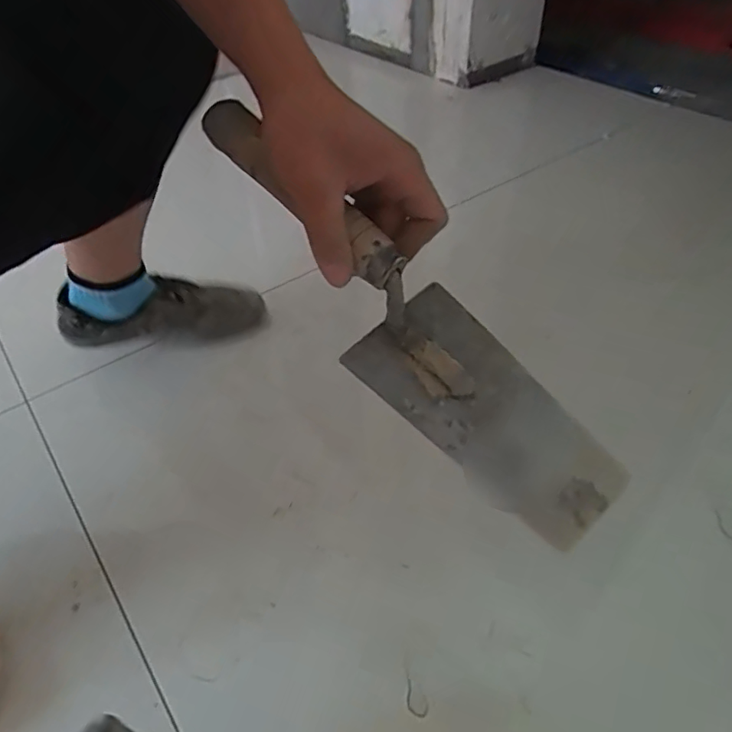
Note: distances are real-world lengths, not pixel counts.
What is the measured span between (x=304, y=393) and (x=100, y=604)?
1.025 ft

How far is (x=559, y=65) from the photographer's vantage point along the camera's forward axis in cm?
122.2

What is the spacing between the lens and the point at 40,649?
0.493m

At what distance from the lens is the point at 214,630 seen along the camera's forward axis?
50.3 centimetres

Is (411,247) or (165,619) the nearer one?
(411,247)

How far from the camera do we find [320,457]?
2.073 feet

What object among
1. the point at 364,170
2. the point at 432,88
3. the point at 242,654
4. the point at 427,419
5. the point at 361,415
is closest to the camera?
the point at 364,170

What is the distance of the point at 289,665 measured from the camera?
49.7cm

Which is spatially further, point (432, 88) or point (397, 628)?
point (432, 88)

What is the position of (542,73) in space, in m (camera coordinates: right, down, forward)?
(0.381, -0.630, 1.202)

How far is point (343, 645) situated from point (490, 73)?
1162 mm

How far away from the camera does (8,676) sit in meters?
0.481

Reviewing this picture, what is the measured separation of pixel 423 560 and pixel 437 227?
1.134 ft

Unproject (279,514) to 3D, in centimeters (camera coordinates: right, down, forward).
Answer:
(-9.1, 15.6, 58.8)

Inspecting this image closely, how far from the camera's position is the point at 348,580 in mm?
536

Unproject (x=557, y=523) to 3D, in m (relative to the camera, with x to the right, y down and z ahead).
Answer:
(0.107, 0.088, 0.311)

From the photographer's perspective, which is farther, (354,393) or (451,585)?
(354,393)

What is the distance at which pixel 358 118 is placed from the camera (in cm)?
30.2

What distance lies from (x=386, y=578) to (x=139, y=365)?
420mm

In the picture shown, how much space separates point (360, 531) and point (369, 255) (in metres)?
0.341

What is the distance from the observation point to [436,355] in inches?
13.68

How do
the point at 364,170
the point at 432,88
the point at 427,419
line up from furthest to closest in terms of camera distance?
the point at 432,88 > the point at 427,419 > the point at 364,170

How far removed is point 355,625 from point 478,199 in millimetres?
730
